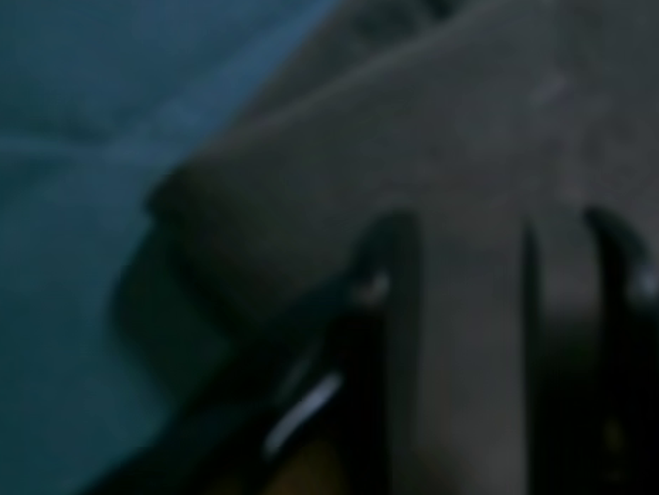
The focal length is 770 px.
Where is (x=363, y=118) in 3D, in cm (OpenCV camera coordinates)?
(0.8, -2.6, 16.5)

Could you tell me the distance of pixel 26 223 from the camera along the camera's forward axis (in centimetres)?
18.8

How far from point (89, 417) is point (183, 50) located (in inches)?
3.36

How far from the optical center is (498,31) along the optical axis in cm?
16.9

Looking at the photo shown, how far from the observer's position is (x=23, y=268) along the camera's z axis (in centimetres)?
18.7

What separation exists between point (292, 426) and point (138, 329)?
110 millimetres

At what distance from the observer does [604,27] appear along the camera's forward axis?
6.69 inches

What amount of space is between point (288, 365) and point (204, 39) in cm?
12.5

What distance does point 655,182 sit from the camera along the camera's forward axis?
0.17 m

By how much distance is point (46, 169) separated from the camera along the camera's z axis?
0.19m

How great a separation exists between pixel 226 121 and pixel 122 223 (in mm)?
33

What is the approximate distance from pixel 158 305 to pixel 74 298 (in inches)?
0.69

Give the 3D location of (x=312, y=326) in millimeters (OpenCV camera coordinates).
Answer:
(-2, 9, 91)

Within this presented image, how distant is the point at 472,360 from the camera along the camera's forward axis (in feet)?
0.53

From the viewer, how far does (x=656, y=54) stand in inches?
6.72

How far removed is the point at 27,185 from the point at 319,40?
7.2 cm

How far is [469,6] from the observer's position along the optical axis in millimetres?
174

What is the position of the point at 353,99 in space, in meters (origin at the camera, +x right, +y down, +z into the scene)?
(0.006, -0.030, 0.166)
